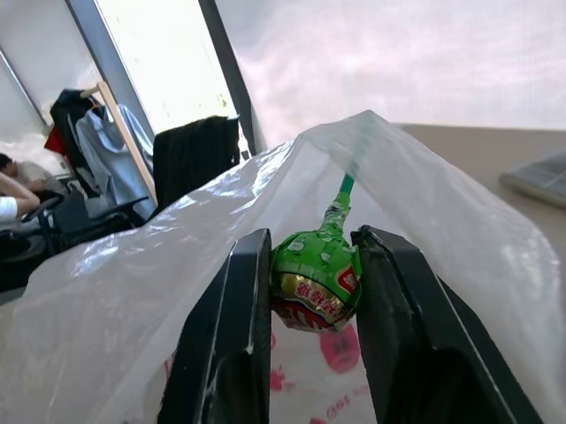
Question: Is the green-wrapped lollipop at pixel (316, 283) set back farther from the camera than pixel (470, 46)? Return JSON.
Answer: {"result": false}

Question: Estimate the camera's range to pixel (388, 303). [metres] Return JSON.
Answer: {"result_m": 0.066}

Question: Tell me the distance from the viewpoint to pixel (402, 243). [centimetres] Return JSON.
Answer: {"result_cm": 8.1}

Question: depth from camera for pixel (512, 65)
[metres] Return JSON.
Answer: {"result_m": 0.598}

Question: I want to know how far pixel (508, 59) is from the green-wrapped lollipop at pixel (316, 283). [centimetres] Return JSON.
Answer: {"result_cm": 70.9}

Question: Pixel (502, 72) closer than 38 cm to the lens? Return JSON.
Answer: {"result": false}

